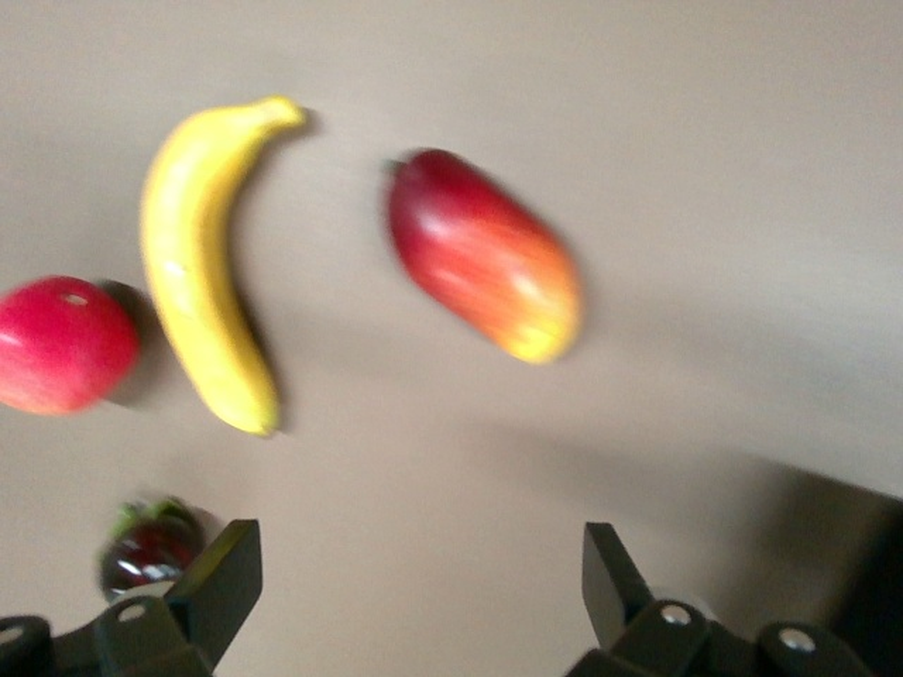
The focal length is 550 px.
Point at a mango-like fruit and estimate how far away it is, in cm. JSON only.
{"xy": [487, 254], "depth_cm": 25.2}
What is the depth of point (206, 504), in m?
0.363
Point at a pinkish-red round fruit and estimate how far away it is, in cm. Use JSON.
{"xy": [59, 344], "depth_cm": 29.0}
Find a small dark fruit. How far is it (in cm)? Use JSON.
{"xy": [148, 546], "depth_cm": 32.6}
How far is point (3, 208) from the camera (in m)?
0.346
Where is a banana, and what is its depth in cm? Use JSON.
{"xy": [198, 288], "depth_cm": 30.0}
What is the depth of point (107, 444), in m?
0.367
